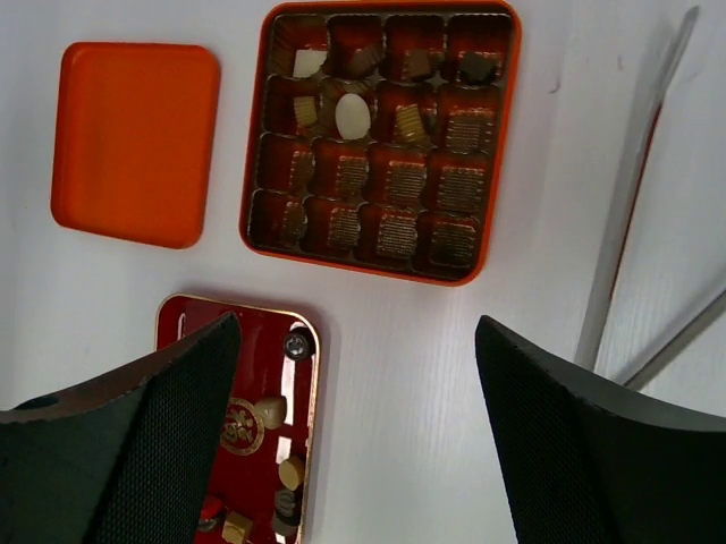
Question: Is the orange compartment box at pixel <394, 201> at a distance of less than 0.49 m from the tips of the gripper fingers? Write 1 for yes and 0 for no.
Answer: 1

Question: Quick sanity check: is the red tray at pixel <245, 481> closer than 0.6 m to the end effector tips? Write 1 for yes and 0 for no.
Answer: 1

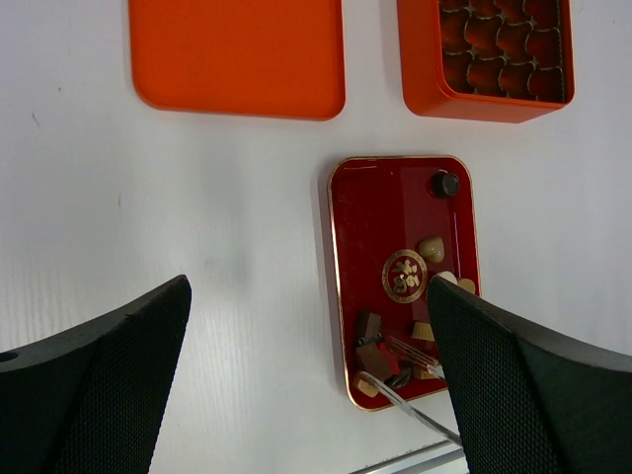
Question: Is the tray at pixel <253, 58> at a distance of less than 0.5 m from the tips of the gripper fingers? Write 1 for yes and 0 for no.
Answer: 1

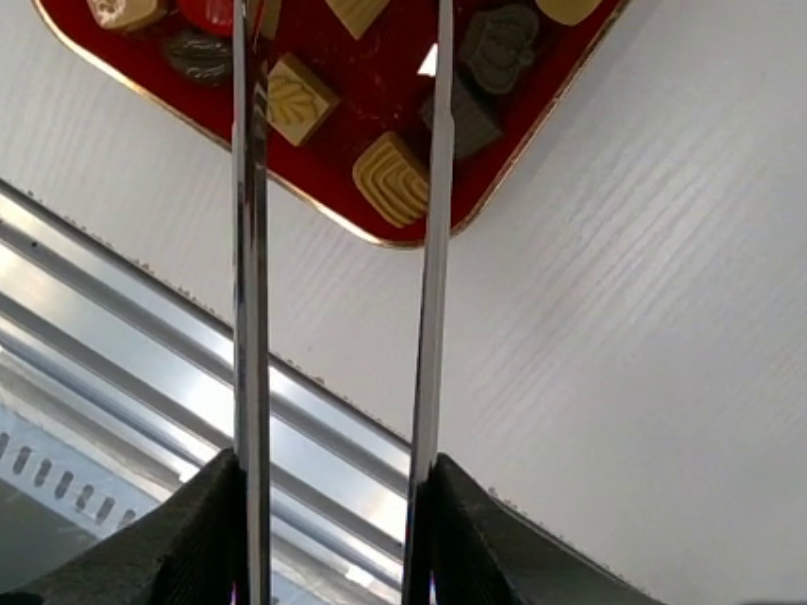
Question: Is the chocolate at pixel <498, 46> at a distance of less than 0.3 m from the tips of the gripper fingers? Write 1 for yes and 0 for no.
Answer: 1

